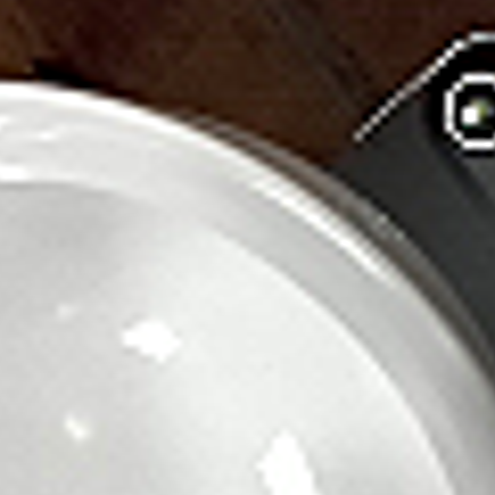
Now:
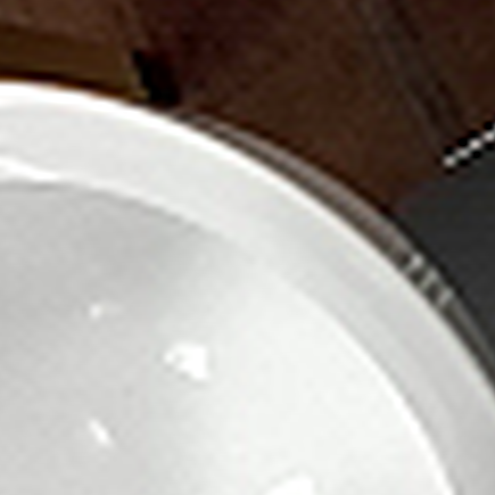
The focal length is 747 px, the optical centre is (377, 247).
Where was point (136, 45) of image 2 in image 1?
[35, 54]
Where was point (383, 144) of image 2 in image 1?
[301, 117]
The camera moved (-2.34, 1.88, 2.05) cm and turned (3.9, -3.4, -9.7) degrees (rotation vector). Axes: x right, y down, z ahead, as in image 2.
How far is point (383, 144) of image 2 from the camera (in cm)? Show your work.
In image 1: (301, 117)
Lens distortion: small
Corrected for the turn = (301, 117) rotated by (-3.9, 3.4, 9.7) degrees = (364, 162)
Shift in x = 364 − 383 = -19 px
Pixels from centre = 364 − 377 = -13 px
Depth = (focal length × move right − pixels from centre × move ahead) / shift = (747 × (-2.34) − (-13) × 2.05) / (-19) = (-1747.98 − (-26.65)) / (-19) = -1721.33 / (-19) = 90.6 cm
